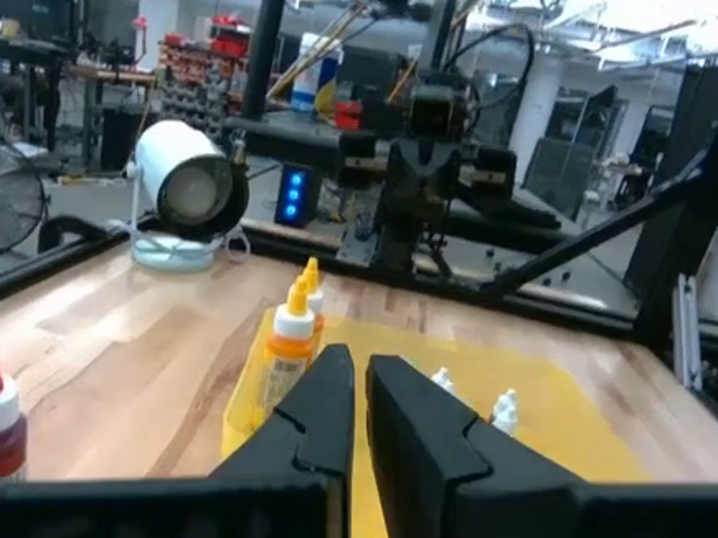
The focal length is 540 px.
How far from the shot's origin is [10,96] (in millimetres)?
3264

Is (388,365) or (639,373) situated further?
(639,373)

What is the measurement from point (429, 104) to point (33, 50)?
3607 millimetres

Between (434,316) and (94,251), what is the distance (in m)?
0.423

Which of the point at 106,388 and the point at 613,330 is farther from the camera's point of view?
the point at 613,330

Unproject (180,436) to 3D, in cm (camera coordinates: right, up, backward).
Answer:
(-13.0, -12.2, -37.6)

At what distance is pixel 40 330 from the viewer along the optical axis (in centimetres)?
45.7

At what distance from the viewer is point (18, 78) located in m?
3.239

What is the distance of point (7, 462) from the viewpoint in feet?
0.752

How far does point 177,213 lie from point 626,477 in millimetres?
541

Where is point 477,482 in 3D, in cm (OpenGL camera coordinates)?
(1.3, -2.3, -5.8)

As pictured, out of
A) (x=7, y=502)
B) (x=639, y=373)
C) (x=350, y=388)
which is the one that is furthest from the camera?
(x=639, y=373)

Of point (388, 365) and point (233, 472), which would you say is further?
point (388, 365)

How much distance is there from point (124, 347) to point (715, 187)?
27.71 inches

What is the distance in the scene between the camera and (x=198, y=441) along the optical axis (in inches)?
14.84

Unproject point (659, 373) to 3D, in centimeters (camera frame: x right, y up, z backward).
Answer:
(35.6, -12.5, -66.1)

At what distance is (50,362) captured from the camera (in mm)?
419

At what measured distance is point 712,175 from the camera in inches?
26.96

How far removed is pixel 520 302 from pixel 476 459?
0.711m

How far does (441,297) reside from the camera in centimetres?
74.0

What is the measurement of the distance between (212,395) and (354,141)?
31.2cm

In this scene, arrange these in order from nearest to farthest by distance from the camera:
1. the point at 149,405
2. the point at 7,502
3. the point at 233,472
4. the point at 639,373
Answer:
the point at 7,502 → the point at 233,472 → the point at 149,405 → the point at 639,373

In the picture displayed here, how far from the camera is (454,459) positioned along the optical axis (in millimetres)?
64
